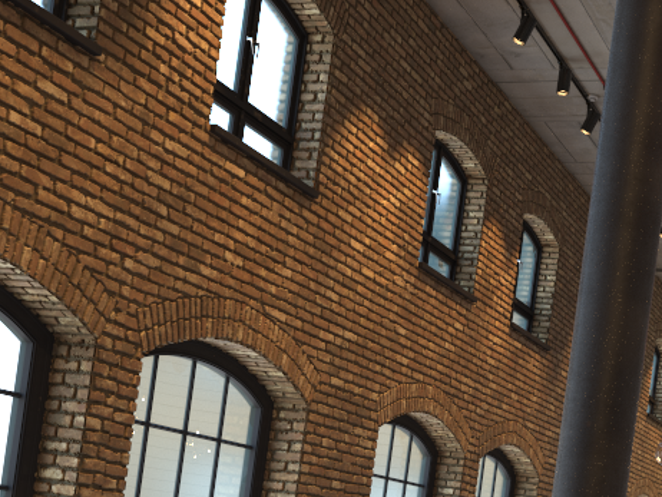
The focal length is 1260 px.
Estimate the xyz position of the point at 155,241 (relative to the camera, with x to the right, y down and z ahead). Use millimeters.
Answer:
(-1132, -33, 8424)

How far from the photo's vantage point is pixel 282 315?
9.90 meters

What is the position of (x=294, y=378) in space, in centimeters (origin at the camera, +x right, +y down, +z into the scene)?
(-29, 103, 1008)

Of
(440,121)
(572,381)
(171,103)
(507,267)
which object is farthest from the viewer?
(507,267)

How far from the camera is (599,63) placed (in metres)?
13.0

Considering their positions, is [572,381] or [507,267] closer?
[572,381]

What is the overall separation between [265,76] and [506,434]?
630 centimetres

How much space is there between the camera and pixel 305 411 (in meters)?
10.3

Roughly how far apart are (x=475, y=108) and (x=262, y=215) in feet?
14.6

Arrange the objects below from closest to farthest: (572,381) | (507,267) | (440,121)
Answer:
1. (572,381)
2. (440,121)
3. (507,267)

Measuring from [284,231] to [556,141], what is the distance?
20.9 feet

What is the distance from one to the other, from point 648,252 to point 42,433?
151 inches

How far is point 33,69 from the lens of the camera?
7.38 metres

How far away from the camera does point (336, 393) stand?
10.8 m

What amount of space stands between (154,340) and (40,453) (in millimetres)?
1074

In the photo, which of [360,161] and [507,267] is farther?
[507,267]

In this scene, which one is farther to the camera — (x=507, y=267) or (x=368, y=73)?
(x=507, y=267)

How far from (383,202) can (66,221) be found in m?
4.39

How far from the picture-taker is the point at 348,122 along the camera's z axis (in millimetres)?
10881

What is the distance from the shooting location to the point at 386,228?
1160 cm

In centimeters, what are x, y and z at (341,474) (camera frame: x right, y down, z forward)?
(9, 195, 1089)

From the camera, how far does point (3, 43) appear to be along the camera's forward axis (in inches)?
282

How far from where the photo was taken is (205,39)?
893 centimetres
